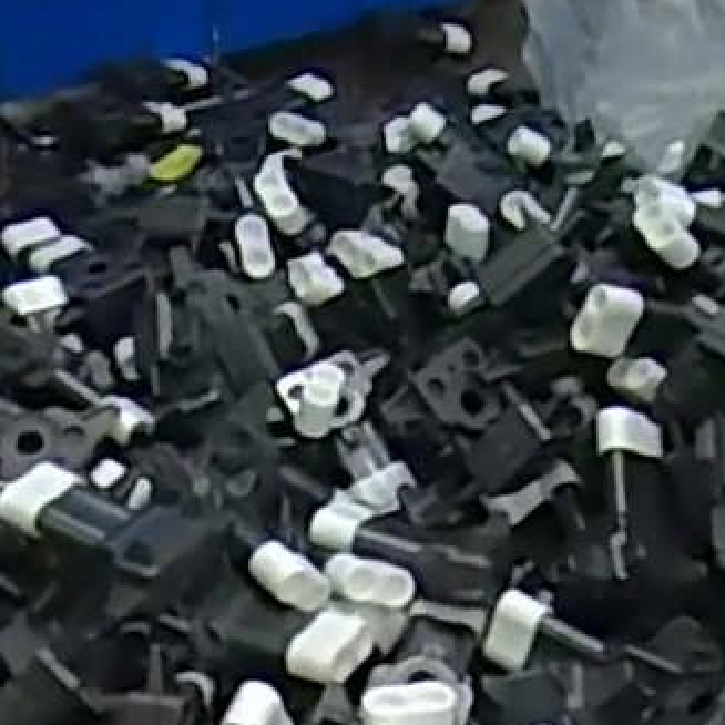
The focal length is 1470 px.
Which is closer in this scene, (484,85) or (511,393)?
(511,393)

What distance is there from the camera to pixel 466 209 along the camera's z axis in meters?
0.629

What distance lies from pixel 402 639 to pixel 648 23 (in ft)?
1.206

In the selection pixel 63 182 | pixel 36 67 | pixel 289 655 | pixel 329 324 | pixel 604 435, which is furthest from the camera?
pixel 36 67

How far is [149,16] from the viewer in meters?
0.875

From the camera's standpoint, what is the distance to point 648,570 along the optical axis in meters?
0.487

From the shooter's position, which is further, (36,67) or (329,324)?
(36,67)

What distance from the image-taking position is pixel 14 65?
0.880 metres

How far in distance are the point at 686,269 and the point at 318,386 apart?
14.1 centimetres

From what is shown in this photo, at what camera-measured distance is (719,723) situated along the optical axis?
1.342 feet

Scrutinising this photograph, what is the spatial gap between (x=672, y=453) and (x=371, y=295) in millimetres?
161

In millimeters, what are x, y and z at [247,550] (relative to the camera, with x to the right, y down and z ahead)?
(-37, 60, 471)

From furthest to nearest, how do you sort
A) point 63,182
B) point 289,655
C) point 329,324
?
point 63,182
point 329,324
point 289,655

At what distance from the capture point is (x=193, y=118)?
860 millimetres

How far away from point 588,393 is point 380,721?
0.612ft

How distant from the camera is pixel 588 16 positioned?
745 millimetres

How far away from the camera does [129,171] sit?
77.4 centimetres

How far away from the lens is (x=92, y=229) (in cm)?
69.0

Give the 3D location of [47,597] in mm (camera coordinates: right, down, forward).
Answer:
(-101, 76, 478)

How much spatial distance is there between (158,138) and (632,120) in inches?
11.35

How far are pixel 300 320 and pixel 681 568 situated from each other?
8.27 inches

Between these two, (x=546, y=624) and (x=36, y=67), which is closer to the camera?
(x=546, y=624)

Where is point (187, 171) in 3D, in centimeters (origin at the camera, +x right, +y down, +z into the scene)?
(-9.3, -10.1, 78.4)
